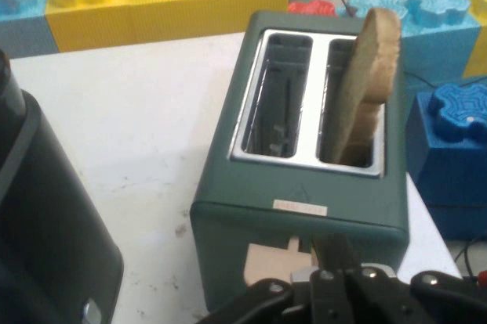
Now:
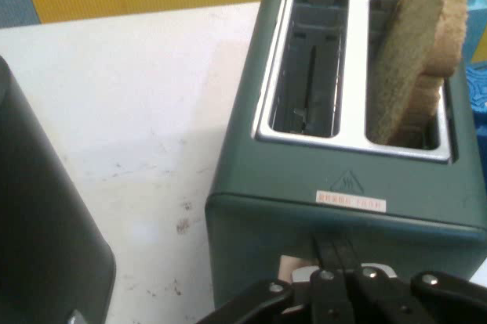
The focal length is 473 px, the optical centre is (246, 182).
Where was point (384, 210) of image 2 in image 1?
[325, 214]
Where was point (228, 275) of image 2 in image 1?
[212, 267]
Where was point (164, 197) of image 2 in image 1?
[165, 206]
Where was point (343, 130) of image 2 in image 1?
[299, 151]
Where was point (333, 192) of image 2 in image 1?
[286, 200]
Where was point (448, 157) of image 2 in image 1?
[379, 173]
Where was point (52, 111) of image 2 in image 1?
[69, 131]
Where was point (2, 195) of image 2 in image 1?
[34, 204]
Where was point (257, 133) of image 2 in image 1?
[232, 154]
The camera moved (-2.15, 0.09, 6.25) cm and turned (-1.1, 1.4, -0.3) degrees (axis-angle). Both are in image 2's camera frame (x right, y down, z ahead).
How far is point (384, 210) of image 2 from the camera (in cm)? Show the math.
In image 1: (325, 214)
Lens distortion: small
Corrected for the turn = (325, 214) rotated by (1.1, -1.4, 0.3) degrees = (313, 205)
Shift in x = 313 − 384 = -71 px
Pixels from centre = 313 − 246 = 67 px
Depth = (focal length × move right − pixels from centre × move ahead) ÷ shift = (473 × (-2.15) − 67 × 6.25) ÷ (-71) = (-1016.95 − 418.75) ÷ (-71) = -1435.7 ÷ (-71) = 20.2 cm
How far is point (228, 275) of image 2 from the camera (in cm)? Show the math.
In image 1: (212, 267)
Lens distortion: small
Corrected for the turn = (212, 267) rotated by (1.1, -1.4, 0.3) degrees = (200, 258)
Shift in x = 200 − 228 = -28 px
Pixels from centre = 200 − 246 = -46 px
Depth = (focal length × move right − pixels from centre × move ahead) ÷ shift = (473 × (-2.15) − (-46) × 6.25) ÷ (-28) = (-1016.95 − (-287.5)) ÷ (-28) = -729.45 ÷ (-28) = 26.1 cm
